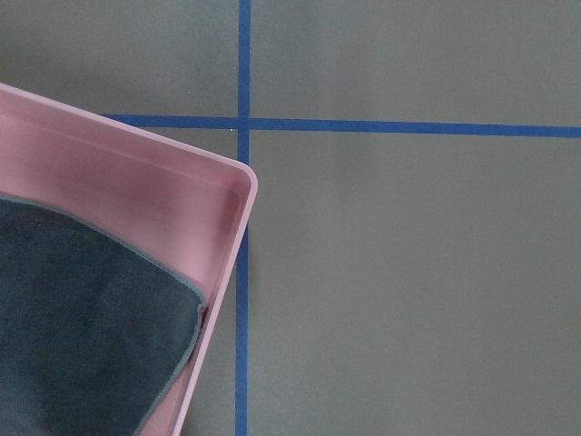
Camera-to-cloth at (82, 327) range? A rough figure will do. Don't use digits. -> thirty-four centimetres
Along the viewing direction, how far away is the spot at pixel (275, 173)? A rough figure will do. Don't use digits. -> thirty-seven centimetres
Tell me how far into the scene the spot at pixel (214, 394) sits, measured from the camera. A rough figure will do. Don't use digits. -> thirty-six centimetres
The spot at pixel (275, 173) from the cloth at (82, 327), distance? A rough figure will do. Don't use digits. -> twenty centimetres
